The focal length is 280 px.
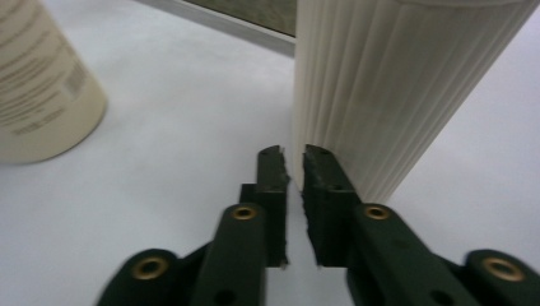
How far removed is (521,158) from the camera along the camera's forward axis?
162 mm

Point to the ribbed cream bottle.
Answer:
(395, 82)

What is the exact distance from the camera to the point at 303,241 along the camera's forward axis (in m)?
0.139

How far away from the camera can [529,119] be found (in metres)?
0.178

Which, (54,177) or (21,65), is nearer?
(21,65)

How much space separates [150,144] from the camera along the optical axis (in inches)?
6.96

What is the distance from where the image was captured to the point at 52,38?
0.484 ft

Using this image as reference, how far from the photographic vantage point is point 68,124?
16.5 cm

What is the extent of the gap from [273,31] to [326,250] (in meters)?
0.205

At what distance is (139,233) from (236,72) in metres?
0.132

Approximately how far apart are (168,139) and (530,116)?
23.6 centimetres

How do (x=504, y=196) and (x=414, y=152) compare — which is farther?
(x=504, y=196)

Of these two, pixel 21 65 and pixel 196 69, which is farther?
pixel 196 69

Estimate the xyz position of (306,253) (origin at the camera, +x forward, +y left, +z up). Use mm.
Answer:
(136, -18, -50)

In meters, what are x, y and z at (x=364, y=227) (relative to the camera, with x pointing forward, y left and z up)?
(0.065, -0.022, -0.018)

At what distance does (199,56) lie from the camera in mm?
225

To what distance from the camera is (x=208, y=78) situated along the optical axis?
0.689ft
